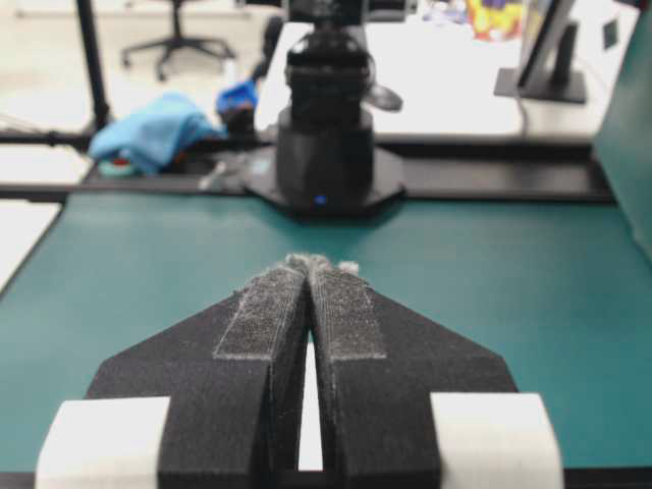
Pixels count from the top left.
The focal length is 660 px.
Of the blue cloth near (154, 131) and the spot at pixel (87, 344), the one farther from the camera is the blue cloth near (154, 131).
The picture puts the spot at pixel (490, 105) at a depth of 111 centimeters.
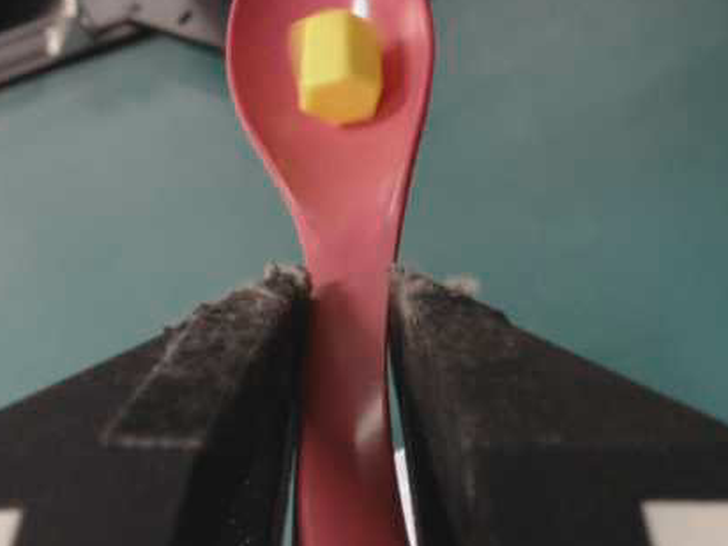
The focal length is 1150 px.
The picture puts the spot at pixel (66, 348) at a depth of 57 centimeters.
